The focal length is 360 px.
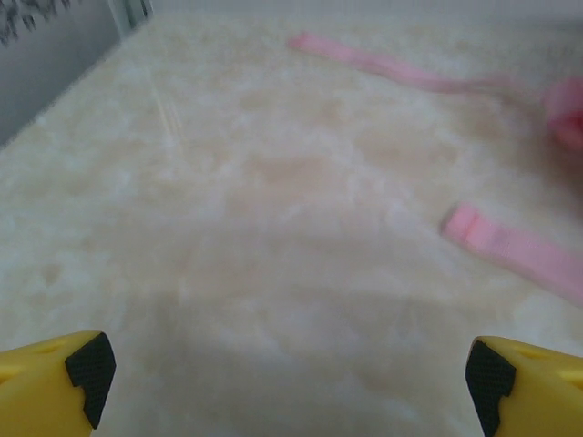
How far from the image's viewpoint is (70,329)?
0.560 feet

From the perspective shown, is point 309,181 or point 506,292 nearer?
point 506,292

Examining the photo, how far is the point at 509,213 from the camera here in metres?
0.209

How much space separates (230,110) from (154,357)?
20.2 cm

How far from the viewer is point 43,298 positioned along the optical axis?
0.183m

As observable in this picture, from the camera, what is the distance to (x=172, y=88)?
0.321 metres

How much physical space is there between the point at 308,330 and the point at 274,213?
0.076m

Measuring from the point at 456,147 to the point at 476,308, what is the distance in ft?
0.415

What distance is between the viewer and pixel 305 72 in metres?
0.332

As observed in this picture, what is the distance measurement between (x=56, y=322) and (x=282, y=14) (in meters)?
0.415

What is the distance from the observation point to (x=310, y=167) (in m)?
0.242

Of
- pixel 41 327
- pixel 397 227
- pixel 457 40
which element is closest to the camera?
pixel 41 327

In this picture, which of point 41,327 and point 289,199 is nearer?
point 41,327

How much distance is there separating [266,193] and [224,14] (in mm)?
328

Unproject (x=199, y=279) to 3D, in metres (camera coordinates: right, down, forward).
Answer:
(-0.045, 0.030, 0.187)

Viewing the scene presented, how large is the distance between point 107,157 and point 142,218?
0.073 meters

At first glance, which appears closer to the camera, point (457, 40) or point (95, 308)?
point (95, 308)

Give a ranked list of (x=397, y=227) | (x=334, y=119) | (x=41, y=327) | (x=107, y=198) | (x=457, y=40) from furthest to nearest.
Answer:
(x=457, y=40) → (x=334, y=119) → (x=107, y=198) → (x=397, y=227) → (x=41, y=327)

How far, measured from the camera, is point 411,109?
28.5 cm

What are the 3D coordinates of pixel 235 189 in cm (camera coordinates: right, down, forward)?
(-3.2, -2.0, 23.1)

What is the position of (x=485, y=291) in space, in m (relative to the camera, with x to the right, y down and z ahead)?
(0.099, 0.035, 0.176)

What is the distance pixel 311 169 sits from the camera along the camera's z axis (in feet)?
0.792

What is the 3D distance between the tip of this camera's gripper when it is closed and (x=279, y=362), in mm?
69

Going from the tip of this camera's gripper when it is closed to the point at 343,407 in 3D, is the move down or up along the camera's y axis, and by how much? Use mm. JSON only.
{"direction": "down", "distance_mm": 41}

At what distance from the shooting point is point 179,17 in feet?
1.440

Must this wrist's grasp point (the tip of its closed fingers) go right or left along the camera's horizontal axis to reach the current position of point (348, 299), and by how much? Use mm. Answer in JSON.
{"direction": "right", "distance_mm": 30}

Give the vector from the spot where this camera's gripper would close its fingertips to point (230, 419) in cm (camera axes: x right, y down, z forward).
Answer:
(-2.3, 4.5, 4.9)
